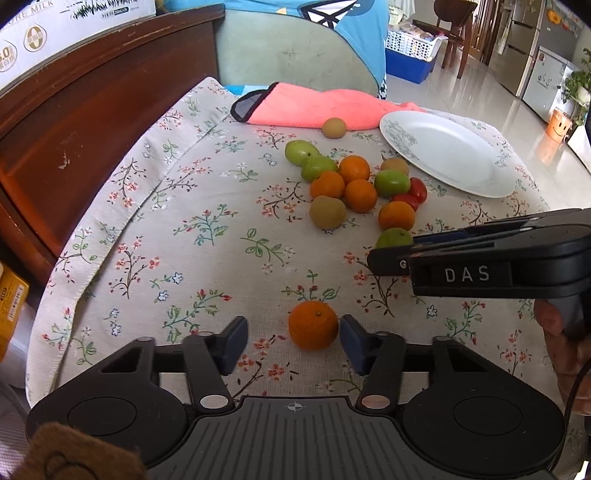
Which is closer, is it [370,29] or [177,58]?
[177,58]

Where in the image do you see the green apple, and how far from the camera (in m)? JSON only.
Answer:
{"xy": [393, 238], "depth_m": 0.190}

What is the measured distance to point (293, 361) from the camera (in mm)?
168

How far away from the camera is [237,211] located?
240 millimetres

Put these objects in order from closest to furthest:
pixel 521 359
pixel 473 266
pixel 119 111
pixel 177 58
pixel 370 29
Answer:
pixel 473 266
pixel 521 359
pixel 119 111
pixel 177 58
pixel 370 29

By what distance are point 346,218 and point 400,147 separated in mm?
134

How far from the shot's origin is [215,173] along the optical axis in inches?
10.78

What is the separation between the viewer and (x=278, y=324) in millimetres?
183

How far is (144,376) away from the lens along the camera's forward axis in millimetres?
66

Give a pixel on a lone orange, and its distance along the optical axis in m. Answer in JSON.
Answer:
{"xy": [314, 325], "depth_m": 0.158}

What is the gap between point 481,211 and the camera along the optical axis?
25.0cm

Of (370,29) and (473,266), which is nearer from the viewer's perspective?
(473,266)

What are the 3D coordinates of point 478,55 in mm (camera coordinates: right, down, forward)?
(2909, -3190, 2785)

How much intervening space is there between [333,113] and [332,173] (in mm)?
152

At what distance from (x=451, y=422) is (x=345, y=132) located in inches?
13.86

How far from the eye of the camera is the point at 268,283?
20.1cm

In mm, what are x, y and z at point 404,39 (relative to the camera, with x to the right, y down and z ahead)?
(670, -1344, 1226)

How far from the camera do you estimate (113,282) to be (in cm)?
19.8

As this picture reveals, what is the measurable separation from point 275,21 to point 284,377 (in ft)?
1.733
